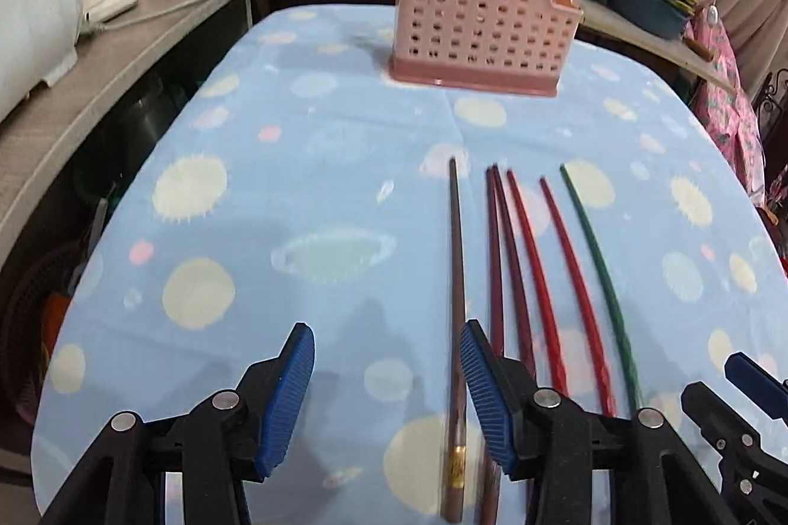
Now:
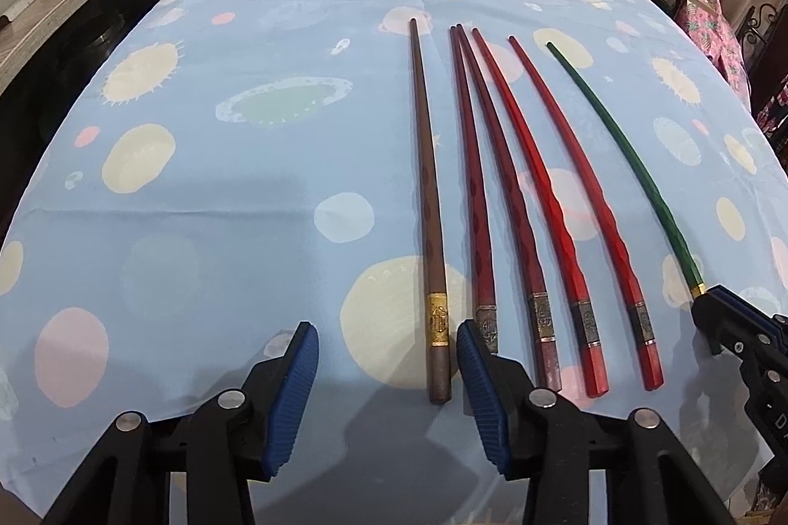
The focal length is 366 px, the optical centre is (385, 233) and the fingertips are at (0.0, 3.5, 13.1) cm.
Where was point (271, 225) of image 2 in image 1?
[326, 383]
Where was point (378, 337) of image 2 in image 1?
[412, 478]
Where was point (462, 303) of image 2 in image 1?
[477, 451]
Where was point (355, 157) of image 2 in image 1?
[397, 323]
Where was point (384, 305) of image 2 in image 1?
[418, 453]
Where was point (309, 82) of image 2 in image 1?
[357, 235]
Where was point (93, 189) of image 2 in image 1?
[154, 316]
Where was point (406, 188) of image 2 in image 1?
[440, 355]
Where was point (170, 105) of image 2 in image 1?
[224, 239]
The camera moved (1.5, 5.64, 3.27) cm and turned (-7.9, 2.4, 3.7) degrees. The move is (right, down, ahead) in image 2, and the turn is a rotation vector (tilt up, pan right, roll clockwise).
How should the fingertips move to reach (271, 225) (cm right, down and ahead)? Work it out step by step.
In image 1: (326, 383)
Lens distortion: too large to triangulate
Depth ≈ 14.6 cm
Right of the camera ≈ -4.7 cm
Down from the camera ≈ -0.3 cm
Offset = (right, down, depth) - fingertips = (-4.7, -0.3, 14.6) - (0.0, 3.5, 13.1) = (-4.7, -3.8, 1.5) cm
If I closed now, would that point be between the fingertips? no
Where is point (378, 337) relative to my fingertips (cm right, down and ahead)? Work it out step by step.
In image 1: (412, 478)
Lens distortion: too large to triangulate
Depth ≈ 12.7 cm
Right of the camera = (x - centre x) · depth / focal length = (378 - 385) · 12.7 / 366 = -0.2 cm
Down from the camera = (y - centre y) · depth / focal length = (337 - 233) · 12.7 / 366 = 3.6 cm
Offset = (right, down, depth) - fingertips = (-0.2, 3.6, 12.7) - (0.0, 3.5, 13.1) = (-0.2, 0.1, -0.4) cm
If I closed now, would that point be between the fingertips? yes
